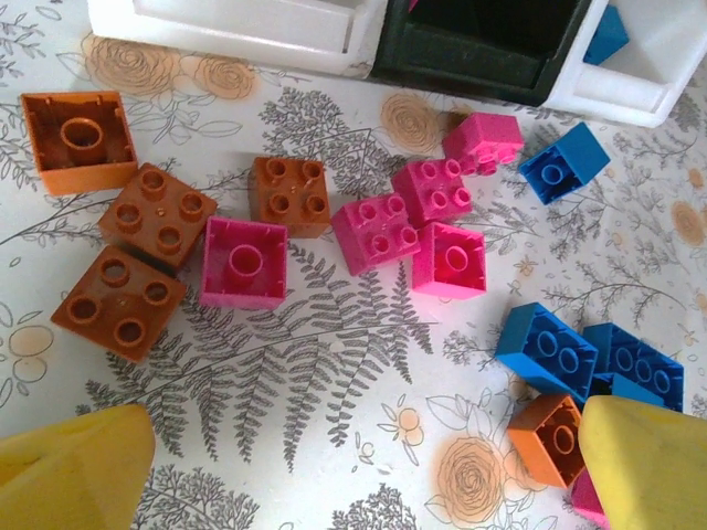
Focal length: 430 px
the blue brick at pixel column 563, row 168 grasp width - 31 mm.
the pink brick at pixel column 244, row 275 grasp width - 31 mm.
the brown lego at pixel column 288, row 195 grasp width - 35 mm.
direct distance the blue brick at pixel column 563, row 168–the pink brick at pixel column 244, row 275 - 204 mm.
